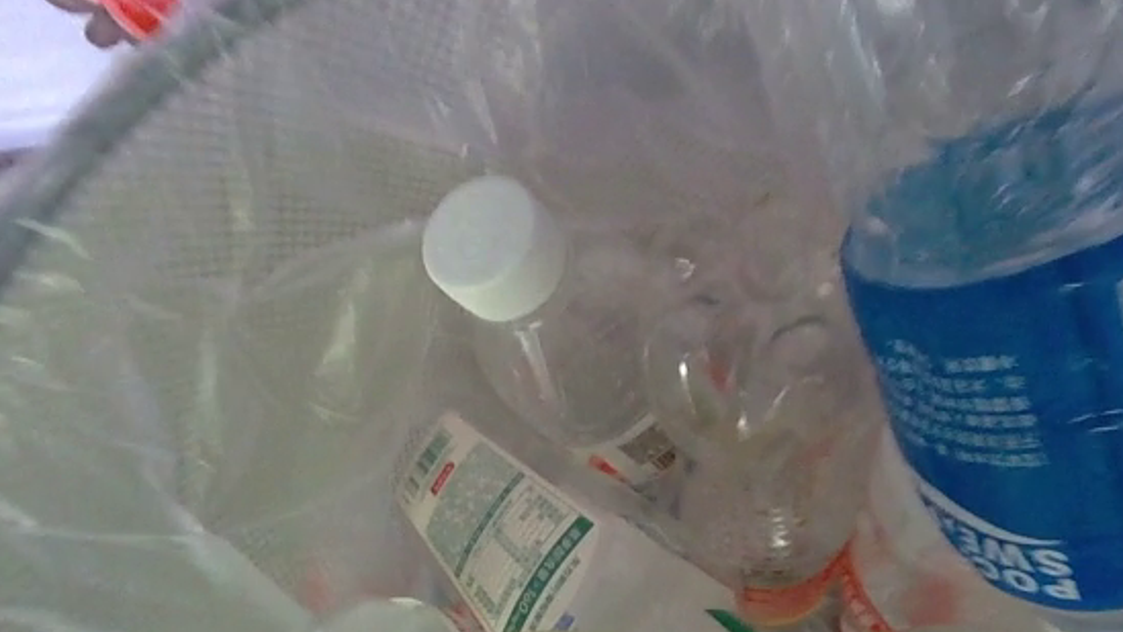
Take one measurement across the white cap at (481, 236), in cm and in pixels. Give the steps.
True size ≈ 3.5 cm
Edge pixels: (443, 198), (546, 301)
Size in pixels = sqrt((546 - 443)^2 + (301 - 198)^2) = 146 px
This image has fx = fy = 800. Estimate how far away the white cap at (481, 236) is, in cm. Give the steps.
Depth = focal length * true size / size in pixels = 800 * 3.5 / 146 = 19.2 cm
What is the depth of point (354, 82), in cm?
19.1
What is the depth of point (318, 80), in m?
0.180
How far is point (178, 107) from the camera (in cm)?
15.2
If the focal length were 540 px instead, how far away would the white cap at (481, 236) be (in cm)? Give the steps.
Depth = focal length * true size / size in pixels = 540 * 3.5 / 146 = 12.9 cm
